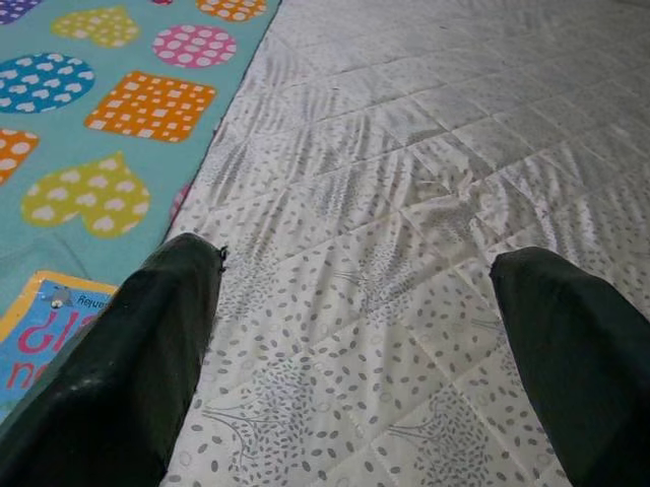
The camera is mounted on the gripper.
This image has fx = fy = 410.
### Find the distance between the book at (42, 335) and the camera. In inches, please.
13.7in.

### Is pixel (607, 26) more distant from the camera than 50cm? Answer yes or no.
Yes.

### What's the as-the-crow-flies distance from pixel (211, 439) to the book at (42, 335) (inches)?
6.6in.

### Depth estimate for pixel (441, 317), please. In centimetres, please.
43.2cm.

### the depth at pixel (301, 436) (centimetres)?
34.2cm.

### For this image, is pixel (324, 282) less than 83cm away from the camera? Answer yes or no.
Yes.

